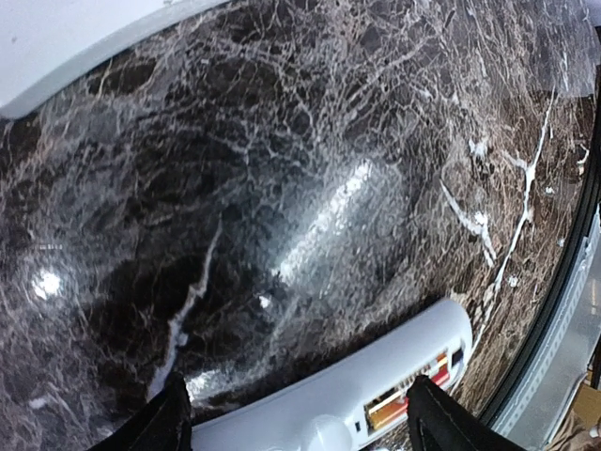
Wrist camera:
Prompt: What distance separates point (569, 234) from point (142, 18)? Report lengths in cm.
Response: 34.4

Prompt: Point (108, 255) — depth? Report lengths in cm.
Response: 8.0

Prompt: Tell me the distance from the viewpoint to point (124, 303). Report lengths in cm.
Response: 8.4

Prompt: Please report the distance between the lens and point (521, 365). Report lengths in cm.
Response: 21.6

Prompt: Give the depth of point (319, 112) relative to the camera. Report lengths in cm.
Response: 10.1

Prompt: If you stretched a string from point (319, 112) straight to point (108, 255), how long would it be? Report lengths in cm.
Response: 7.9

